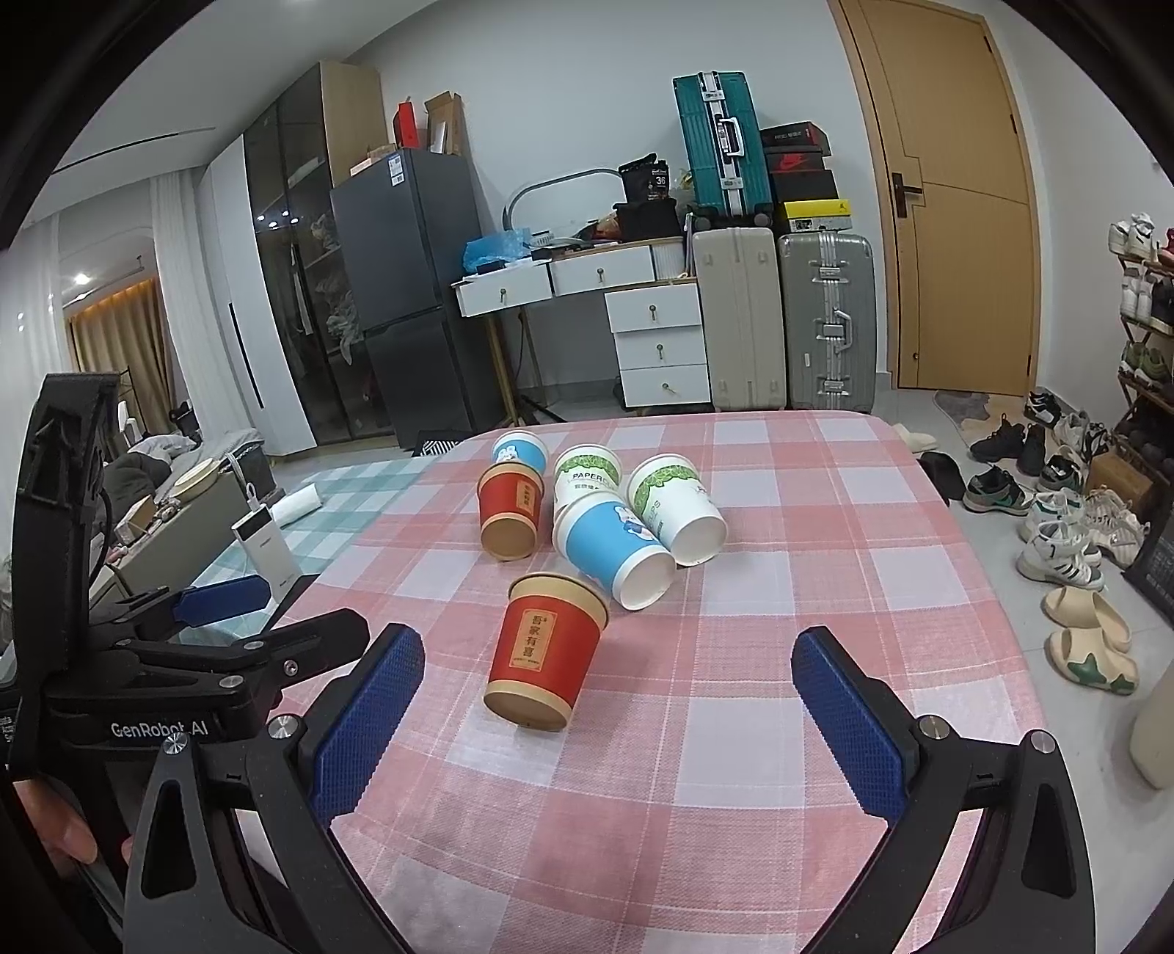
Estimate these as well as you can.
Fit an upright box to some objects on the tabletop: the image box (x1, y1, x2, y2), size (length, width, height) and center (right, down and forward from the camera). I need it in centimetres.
- red paper cup: [484, 572, 608, 731], [8.3, 5.7, 7.1], [-2.2, 11.8, 26.6] cm

